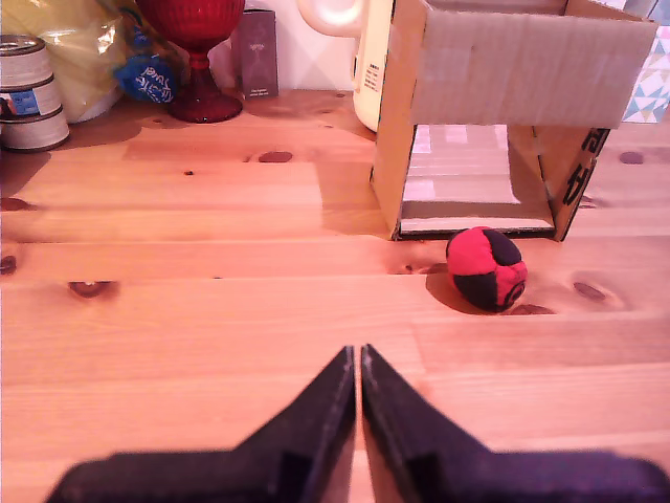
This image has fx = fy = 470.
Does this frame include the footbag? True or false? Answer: true
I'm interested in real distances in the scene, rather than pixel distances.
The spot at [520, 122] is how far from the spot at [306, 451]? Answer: roughly 32.4 cm
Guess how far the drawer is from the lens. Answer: I don't see the drawer anywhere in the frame.
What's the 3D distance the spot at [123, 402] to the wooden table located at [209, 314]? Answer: roughly 7.7 cm
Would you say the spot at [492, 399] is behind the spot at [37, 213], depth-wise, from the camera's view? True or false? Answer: false
